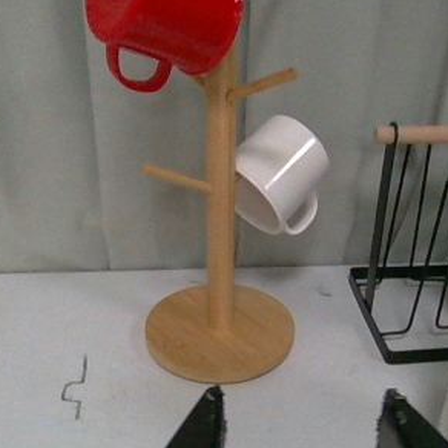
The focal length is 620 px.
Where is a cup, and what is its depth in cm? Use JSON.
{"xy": [281, 163], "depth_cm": 45.6}
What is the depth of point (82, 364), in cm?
49.0
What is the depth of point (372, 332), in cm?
52.8
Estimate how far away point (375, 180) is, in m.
0.560
